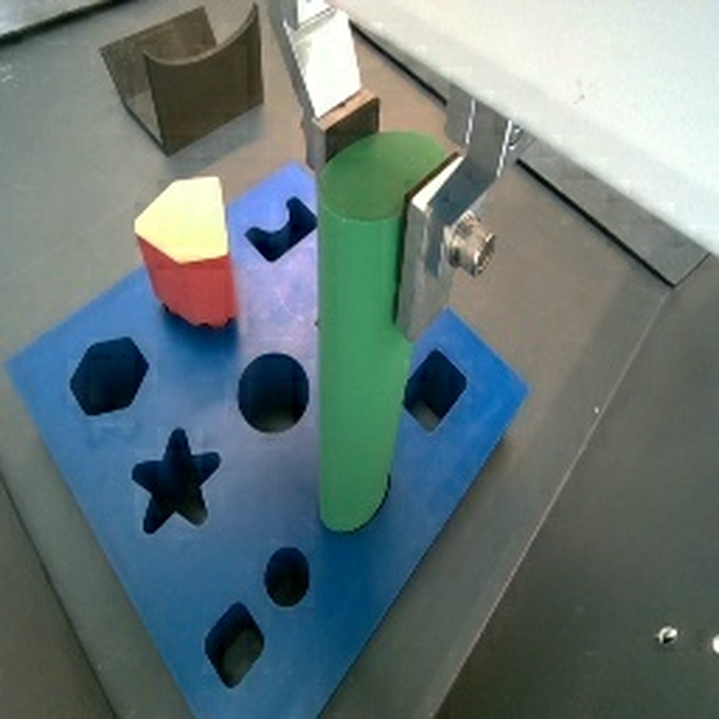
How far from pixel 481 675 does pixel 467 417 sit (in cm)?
10.7

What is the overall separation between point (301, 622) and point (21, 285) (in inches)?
11.93

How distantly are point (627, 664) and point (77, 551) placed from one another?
0.286m

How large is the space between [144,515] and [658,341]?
15.20 inches

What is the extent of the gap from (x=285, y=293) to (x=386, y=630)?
172 millimetres

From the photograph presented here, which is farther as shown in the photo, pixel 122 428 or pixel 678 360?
pixel 678 360

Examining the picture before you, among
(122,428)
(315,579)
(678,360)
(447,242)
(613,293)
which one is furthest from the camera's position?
(613,293)

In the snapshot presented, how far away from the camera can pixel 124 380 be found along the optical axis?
0.291 m

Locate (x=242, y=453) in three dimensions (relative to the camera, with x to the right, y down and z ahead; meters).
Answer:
(-0.060, 0.038, 0.246)

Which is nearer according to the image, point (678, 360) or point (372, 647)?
point (372, 647)

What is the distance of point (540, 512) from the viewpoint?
30.1 centimetres

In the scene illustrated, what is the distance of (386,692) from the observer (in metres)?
0.245

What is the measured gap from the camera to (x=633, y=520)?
223mm

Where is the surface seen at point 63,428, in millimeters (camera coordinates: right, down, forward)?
(-159, 27, 241)

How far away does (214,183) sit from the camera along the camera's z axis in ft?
0.866

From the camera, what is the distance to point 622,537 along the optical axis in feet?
0.724

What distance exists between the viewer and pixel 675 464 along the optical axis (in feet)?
0.743

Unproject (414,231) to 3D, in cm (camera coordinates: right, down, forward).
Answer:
(1.6, -2.5, 11.3)

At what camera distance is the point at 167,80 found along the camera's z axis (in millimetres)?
387

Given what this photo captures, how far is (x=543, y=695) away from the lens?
190mm

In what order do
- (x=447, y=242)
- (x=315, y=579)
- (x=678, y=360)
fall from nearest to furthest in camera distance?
(x=447, y=242) < (x=315, y=579) < (x=678, y=360)

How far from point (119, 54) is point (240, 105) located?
0.123 meters

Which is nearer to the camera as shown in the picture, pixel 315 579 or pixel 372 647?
pixel 315 579
